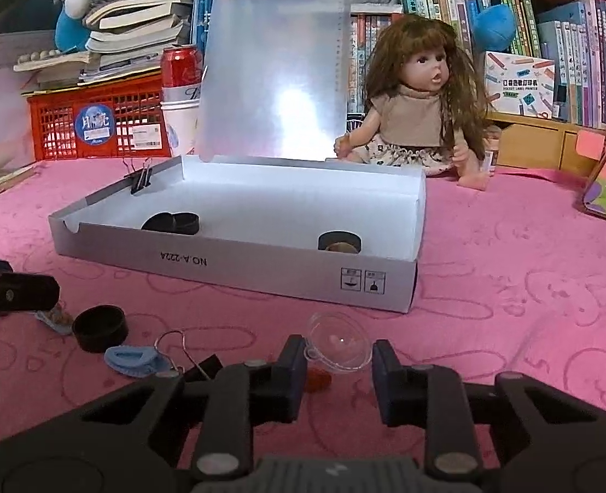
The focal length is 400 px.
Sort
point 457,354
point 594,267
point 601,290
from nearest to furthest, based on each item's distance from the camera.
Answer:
1. point 457,354
2. point 601,290
3. point 594,267

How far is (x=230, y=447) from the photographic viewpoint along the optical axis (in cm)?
6.2

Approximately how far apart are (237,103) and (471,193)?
361mm

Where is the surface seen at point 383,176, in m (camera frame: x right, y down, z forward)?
(0.087, -0.077, 0.437)

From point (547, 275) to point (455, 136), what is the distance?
0.28 metres

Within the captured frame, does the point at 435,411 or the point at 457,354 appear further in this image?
the point at 457,354

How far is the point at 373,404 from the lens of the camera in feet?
0.58

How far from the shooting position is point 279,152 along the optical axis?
585 mm

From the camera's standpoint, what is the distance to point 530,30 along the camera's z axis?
0.54 meters

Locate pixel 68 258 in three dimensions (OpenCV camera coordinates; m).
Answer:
(-0.204, 0.010, 0.312)

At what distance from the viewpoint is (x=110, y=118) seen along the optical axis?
0.67 metres

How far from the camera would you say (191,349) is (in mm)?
214

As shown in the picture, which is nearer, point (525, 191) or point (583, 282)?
point (583, 282)

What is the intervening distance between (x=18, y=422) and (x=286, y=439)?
13.7 centimetres

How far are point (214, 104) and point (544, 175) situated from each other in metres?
0.52

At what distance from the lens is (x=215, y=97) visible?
22.98 inches

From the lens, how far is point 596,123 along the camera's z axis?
0.53 meters
